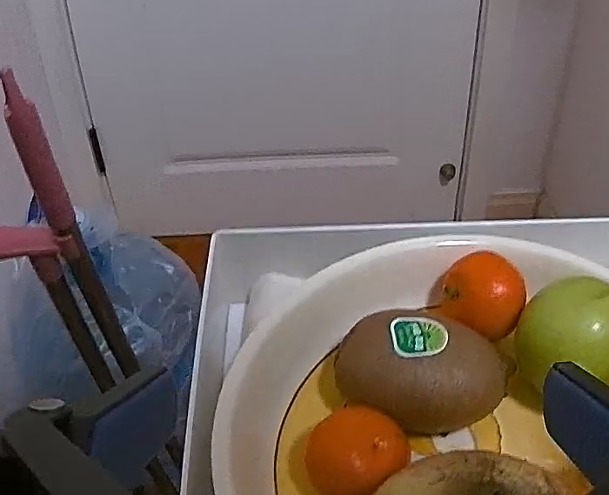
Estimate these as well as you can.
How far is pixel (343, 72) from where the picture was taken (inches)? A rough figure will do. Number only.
46
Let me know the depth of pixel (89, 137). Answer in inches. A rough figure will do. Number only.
49
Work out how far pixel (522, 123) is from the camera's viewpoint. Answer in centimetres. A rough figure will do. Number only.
126
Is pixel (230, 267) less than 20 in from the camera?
yes
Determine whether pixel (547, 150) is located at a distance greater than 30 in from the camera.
yes
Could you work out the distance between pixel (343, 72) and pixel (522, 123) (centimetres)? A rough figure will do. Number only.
39
